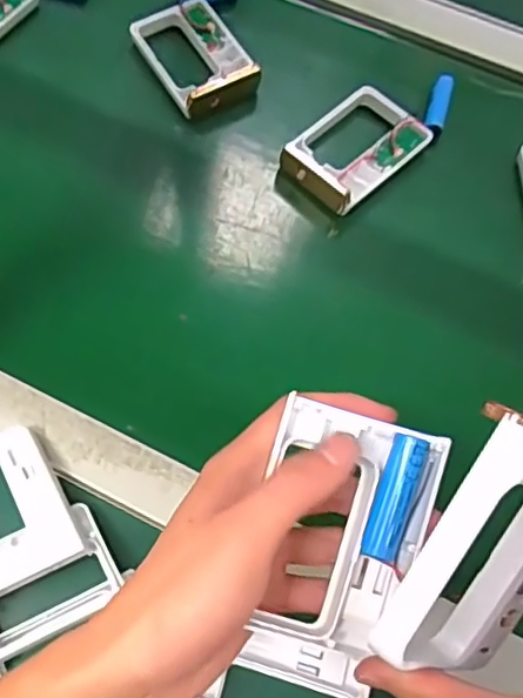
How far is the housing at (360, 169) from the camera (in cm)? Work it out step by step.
Edges: (305, 190), (403, 109)
Physical size ≈ 9.2 cm
Size in pixels = sqrt((403 - 305)^2 + (190 - 109)^2) = 127 px
Focal length ≈ 700 px
Distance from the camera = focal length * physical size / size in pixels = 700 * 9.2 / 127 = 50.7 cm
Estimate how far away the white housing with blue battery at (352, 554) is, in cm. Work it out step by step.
Edges: (367, 416), (303, 640)
Physical size ≈ 9.3 cm
Size in pixels = sqrt((367 - 303)^2 + (640 - 416)^2) = 233 px
Distance from the camera = focal length * physical size / size in pixels = 700 * 9.3 / 233 = 27.9 cm
